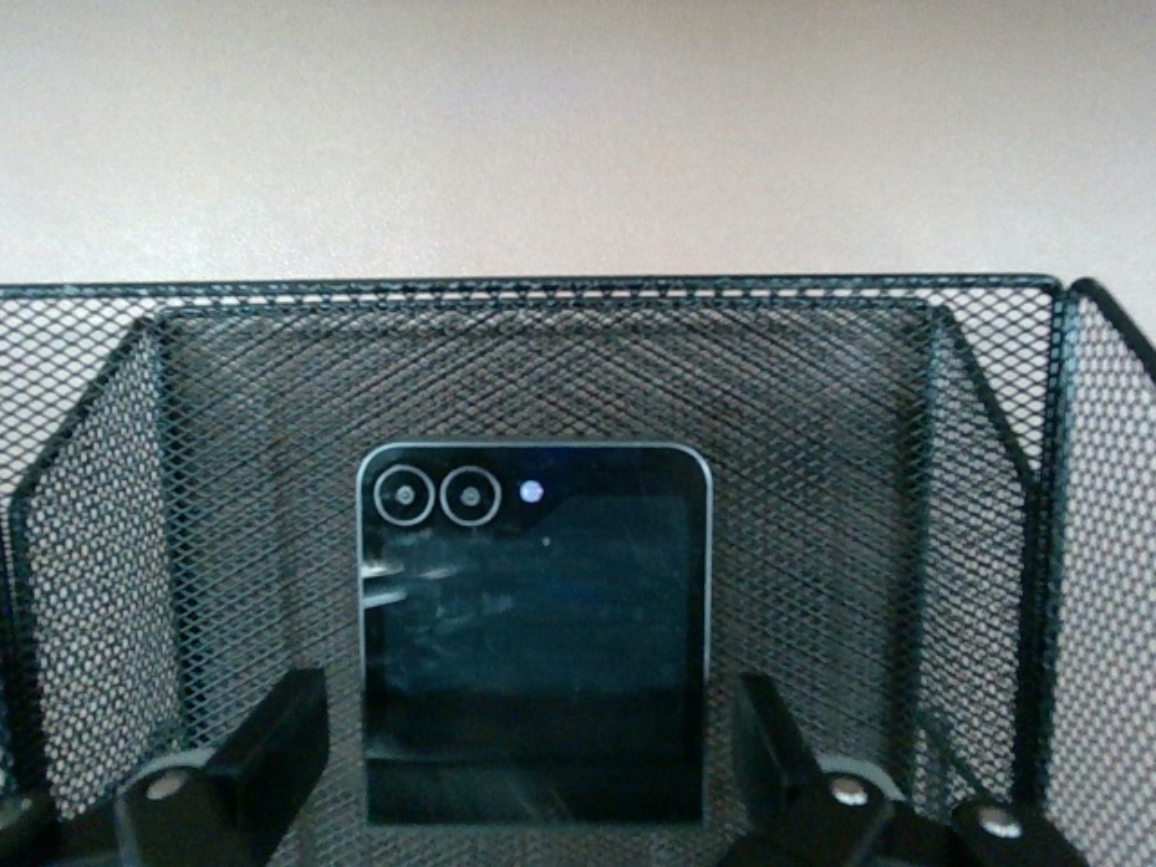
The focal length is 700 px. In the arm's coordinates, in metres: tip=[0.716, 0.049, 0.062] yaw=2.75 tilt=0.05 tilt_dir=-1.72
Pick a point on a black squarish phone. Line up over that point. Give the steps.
Black squarish phone: at (533, 631)
Going straight down, the gripper lands at: (536, 690)
Gap right in the picture ≈ 0.001 m
Gap up in the picture ≈ 0.021 m
Picture right, in the arm's axes = (cos(yaw), sin(yaw)) = (cos(2.75), sin(2.75)) = (-0.924, 0.382)
Picture up, in the arm's axes = (-sin(yaw), cos(yaw)) = (-0.382, -0.924)
Move = gap right * picture right + gap up * picture up = 0.001 * (-0.924, 0.382) + 0.021 * (-0.382, -0.924) = (-0.009, -0.019) m
Goal = tip + move = (0.716, 0.049) + (-0.009, -0.019) = (0.707, 0.030) m
Distance to move = sqrt((-0.009)^2 + (-0.019)^2) = 0.021 m
Lined up before the move (within 0.02 m)? 0.021 >= 0.02, so no
